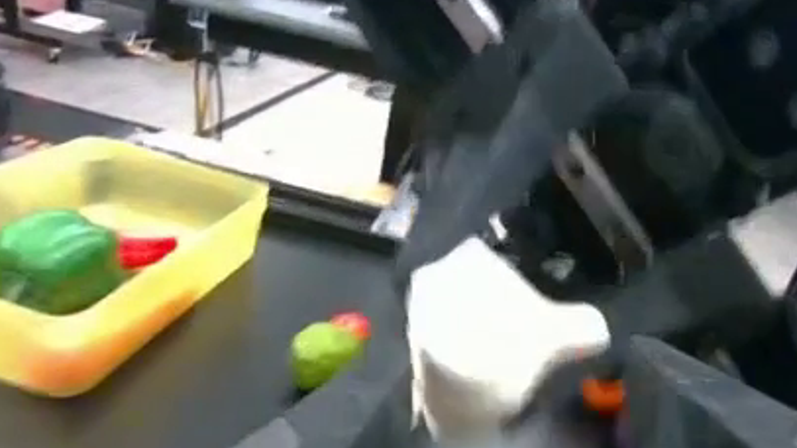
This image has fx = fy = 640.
> What is the fingertip distance to the green pepper at pixel [50, 266]?
[A] 665 mm
[B] 409 mm
[C] 1081 mm
B
> Is the gripper to the left of the green vegetable at pixel [328, 346] in the image?
[A] No
[B] Yes
A
> how much further does the gripper need to advance to be level with the green vegetable at pixel [328, 346]
[A] 60 mm
[B] 287 mm
[C] 627 mm
[D] 131 mm
B
